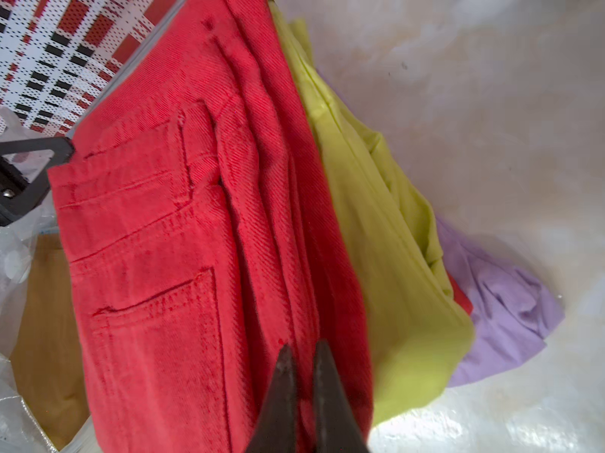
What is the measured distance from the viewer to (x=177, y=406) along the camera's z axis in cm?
12.1

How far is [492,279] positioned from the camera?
13.7cm

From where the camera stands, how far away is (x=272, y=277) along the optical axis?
0.098 m

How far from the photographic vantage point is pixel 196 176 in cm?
13.1

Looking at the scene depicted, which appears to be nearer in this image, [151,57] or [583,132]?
[583,132]

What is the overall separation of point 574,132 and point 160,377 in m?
0.256

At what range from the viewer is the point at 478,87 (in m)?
0.169

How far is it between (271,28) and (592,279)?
21.2cm

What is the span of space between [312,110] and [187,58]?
8.7 centimetres

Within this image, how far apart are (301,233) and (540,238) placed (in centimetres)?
14.8

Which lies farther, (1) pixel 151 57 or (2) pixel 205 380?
(1) pixel 151 57

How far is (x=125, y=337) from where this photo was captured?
141mm

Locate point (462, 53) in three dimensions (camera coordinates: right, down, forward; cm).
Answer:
(11.0, -11.2, 17.5)

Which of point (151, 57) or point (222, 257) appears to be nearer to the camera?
point (222, 257)

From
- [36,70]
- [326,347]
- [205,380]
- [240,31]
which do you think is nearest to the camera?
[326,347]

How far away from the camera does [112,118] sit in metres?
0.182

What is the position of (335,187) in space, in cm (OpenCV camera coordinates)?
(1.5, -1.6, 11.4)

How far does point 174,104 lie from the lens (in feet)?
0.489

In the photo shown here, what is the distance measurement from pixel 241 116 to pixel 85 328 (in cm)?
16.0

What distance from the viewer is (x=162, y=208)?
0.140m

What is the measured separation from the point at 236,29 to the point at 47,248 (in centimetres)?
49.9

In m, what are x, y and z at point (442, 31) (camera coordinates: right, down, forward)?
(0.101, -0.131, 0.182)

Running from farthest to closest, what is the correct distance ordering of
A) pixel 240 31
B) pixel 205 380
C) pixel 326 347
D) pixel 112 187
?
pixel 112 187 → pixel 240 31 → pixel 205 380 → pixel 326 347
